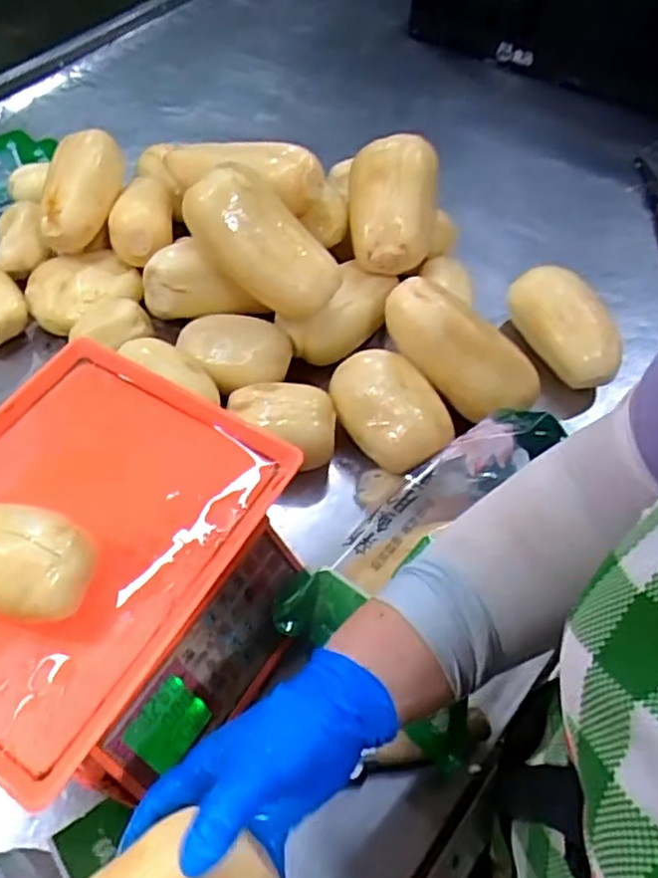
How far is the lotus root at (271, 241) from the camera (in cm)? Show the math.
Edge pixels: (201, 178), (319, 311)
Physical size ≈ 17.2 cm
Size in pixels = √((319 − 201)² + (311 − 178)²) = 178 px
Focal length ≈ 680 px
Depth = focal length × physical size ÷ size in pixels = 680 × 17.2 ÷ 178 = 65.7 cm
